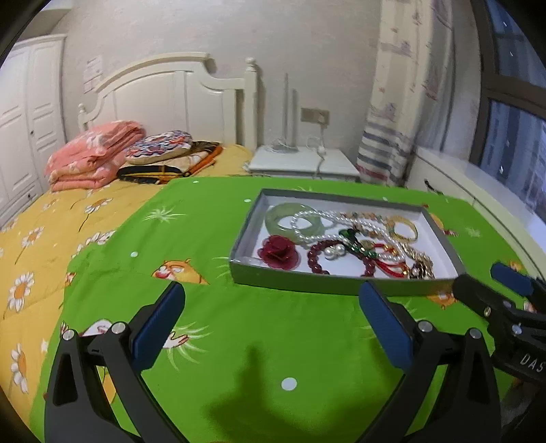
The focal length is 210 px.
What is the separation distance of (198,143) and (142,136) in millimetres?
478

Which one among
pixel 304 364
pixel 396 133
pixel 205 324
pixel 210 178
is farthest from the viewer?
pixel 396 133

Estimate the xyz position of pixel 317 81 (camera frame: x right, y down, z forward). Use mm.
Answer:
(268, -848, 1022)

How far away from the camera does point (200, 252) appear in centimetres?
25.6

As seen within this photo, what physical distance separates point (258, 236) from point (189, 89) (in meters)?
1.239

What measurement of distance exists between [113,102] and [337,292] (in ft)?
5.883

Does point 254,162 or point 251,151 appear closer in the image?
point 254,162

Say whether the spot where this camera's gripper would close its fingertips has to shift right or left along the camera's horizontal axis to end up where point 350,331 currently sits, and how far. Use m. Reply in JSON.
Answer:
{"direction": "right", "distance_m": 0.075}

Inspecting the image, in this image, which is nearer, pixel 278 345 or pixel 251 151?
pixel 278 345

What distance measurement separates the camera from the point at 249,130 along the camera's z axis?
118.1 centimetres

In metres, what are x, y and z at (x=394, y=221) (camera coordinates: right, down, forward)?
(0.201, -0.004, 0.305)

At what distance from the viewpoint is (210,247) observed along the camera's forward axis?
26.4 cm

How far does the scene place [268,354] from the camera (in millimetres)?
156

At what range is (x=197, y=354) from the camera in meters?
0.151

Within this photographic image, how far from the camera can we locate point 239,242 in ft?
0.761

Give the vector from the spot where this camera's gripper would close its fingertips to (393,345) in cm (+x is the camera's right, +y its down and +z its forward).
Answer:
(5.2, 1.7, -6.3)

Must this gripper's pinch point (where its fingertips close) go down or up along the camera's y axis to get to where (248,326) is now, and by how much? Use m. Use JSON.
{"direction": "down", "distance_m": 0.060}

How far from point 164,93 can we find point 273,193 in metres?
1.270

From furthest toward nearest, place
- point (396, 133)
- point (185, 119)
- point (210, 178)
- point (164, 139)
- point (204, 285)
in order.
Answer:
1. point (185, 119)
2. point (164, 139)
3. point (396, 133)
4. point (210, 178)
5. point (204, 285)

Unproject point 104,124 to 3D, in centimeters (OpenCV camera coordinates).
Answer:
(-113.4, -67.6, 95.9)

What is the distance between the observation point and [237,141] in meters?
1.242

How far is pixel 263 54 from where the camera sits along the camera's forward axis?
938mm

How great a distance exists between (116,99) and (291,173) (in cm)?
141.4

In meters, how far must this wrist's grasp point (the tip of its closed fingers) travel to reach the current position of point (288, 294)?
0.089

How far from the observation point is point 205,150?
3.404 feet

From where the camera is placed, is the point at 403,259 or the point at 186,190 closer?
the point at 403,259

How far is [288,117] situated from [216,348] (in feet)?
4.176
